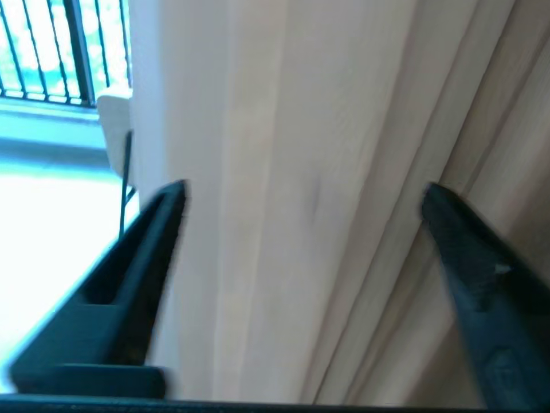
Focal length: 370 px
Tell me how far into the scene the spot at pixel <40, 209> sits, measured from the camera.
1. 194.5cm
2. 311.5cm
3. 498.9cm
1.
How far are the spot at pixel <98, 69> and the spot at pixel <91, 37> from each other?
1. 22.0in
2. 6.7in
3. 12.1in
2.
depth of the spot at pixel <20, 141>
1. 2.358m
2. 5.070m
1.
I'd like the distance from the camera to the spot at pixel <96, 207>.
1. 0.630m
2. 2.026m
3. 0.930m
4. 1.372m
2.
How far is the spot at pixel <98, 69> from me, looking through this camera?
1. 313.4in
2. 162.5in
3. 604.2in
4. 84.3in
4.
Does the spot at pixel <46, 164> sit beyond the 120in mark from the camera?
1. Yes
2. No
2.
